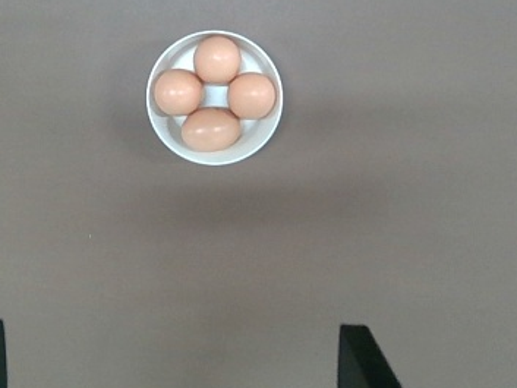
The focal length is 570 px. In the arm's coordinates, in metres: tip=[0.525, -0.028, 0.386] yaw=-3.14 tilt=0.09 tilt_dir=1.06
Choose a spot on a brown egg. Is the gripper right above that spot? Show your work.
Brown egg: at (213, 128)
Where the gripper would land: (214, 122)
Offset right in the picture ~ -0.001 m
Offset up in the picture ~ -0.005 m
Picture right, in the arm's axes = (cos(yaw), sin(yaw)) = (cos(-3.14), sin(-3.14)) = (-1.000, -0.002)
Picture up, in the arm's axes = (-sin(yaw), cos(yaw)) = (0.002, -1.000)
Move = offset right * picture right + offset up * picture up = -0.001 * (-1.000, -0.002) + (-0.005) * (0.002, -1.000) = (0.001, 0.005) m
Goal = tip + move = (0.525, -0.028) + (0.001, 0.005) = (0.526, -0.023) m
Distance to move = sqrt(0.001**2 + 0.005**2) = 0.005 m
Lined up (within 0.02 m)? 0.005 < 0.02, so yes
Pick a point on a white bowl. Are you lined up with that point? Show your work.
White bowl: at (179, 54)
Where the gripper would land: (214, 122)
Offset right in the picture ~ -0.033 m
Offset up in the picture ~ 0.058 m
Picture right, in the arm's axes = (cos(yaw), sin(yaw)) = (cos(-3.14), sin(-3.14)) = (-1.000, -0.002)
Picture up, in the arm's axes = (-sin(yaw), cos(yaw)) = (0.002, -1.000)
Move = offset right * picture right + offset up * picture up = -0.033 * (-1.000, -0.002) + 0.058 * (0.002, -1.000) = (0.033, -0.058) m
Goal = tip + move = (0.525, -0.028) + (0.033, -0.058) = (0.558, -0.086) m
Distance to move = sqrt(0.033**2 + (-0.058)**2) = 0.067 m
Lined up (within 0.02 m)? 0.067 >= 0.02, so no
